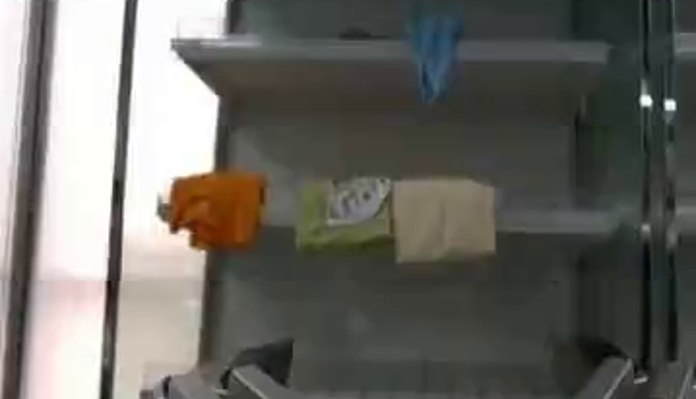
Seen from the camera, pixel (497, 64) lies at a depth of 1.28 m.
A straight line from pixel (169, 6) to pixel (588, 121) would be 0.94 m long.
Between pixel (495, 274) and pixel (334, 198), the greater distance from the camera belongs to pixel (495, 274).
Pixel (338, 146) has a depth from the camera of 1.66 m.
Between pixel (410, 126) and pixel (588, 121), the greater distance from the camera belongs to pixel (410, 126).
